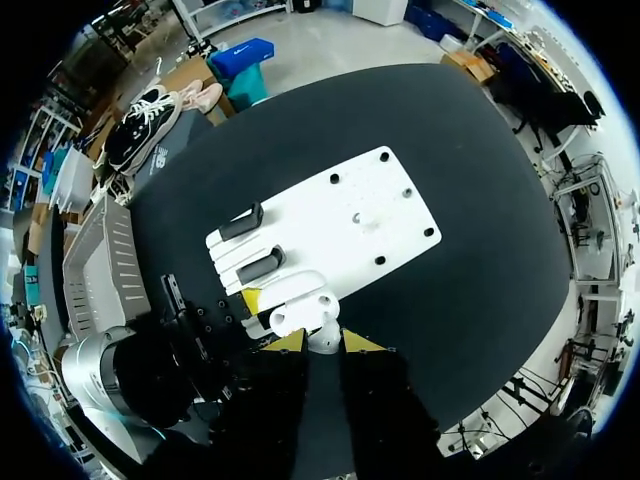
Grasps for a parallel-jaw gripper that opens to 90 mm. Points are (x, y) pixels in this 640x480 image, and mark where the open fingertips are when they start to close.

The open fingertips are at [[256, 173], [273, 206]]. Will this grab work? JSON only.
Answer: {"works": false, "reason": "slips"}

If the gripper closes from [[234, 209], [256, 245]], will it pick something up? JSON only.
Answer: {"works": true}

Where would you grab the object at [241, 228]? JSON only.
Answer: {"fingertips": [[239, 212], [253, 240]]}

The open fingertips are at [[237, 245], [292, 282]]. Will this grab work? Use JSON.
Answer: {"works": false, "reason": "blocked"}

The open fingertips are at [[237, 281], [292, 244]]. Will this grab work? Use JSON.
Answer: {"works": true}

